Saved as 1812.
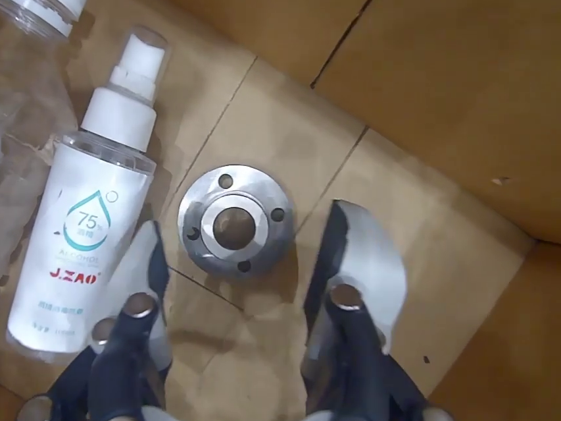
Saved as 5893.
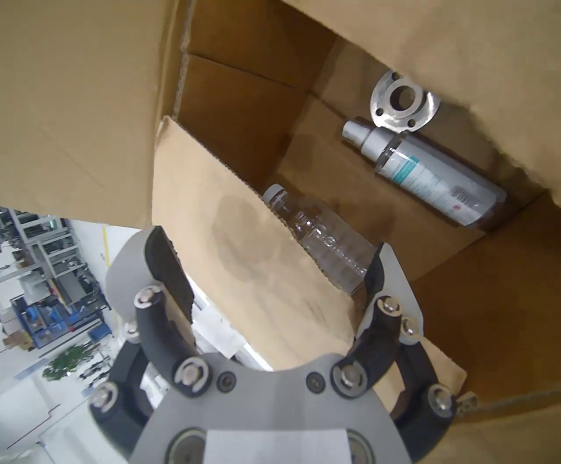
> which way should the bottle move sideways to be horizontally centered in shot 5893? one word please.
left
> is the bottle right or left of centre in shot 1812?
left
